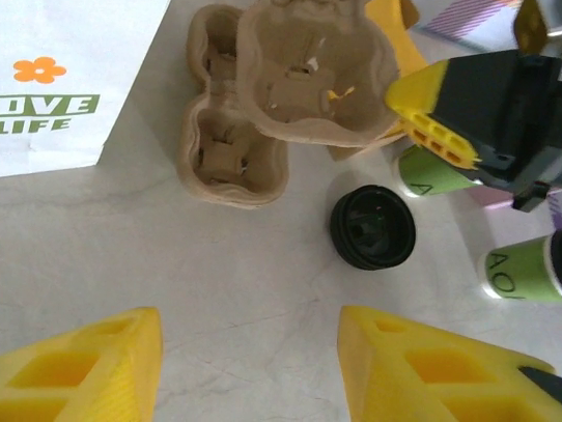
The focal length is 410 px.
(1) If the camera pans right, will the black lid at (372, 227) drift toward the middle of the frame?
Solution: Yes.
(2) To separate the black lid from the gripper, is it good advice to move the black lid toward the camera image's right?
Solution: Yes.
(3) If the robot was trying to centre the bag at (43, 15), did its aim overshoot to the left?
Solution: No.
